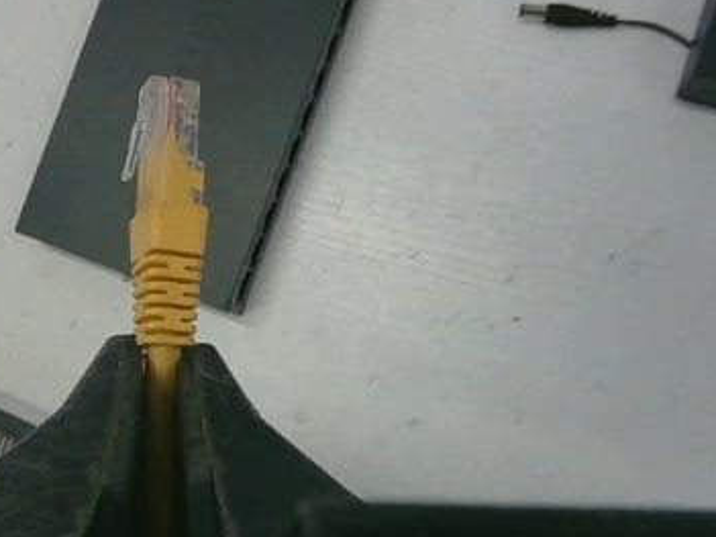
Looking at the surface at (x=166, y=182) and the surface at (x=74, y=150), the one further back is the surface at (x=74, y=150).
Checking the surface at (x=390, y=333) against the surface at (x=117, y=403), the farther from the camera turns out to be the surface at (x=390, y=333).
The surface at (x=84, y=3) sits 38.7 centimeters from the camera.
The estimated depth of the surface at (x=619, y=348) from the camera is 34.8 centimeters.
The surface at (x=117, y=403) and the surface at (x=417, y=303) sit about 25.6 centimeters from each other.
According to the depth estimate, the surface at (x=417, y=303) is 35.7 centimeters from the camera.
